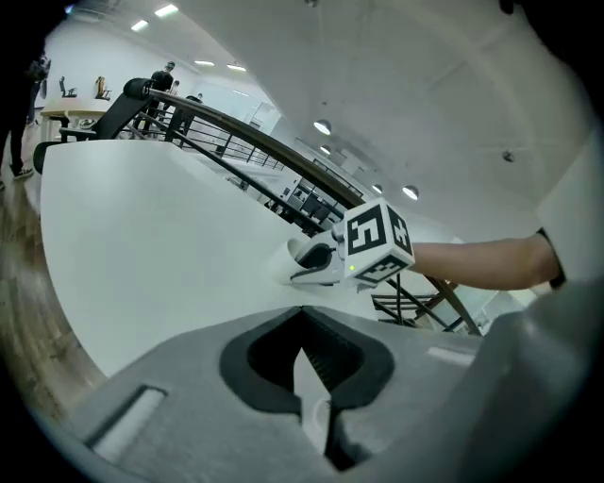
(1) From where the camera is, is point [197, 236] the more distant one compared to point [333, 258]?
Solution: yes
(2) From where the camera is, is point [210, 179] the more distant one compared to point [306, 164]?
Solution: no
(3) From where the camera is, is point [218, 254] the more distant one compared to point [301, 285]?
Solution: no
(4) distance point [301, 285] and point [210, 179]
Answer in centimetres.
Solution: about 51.9 centimetres
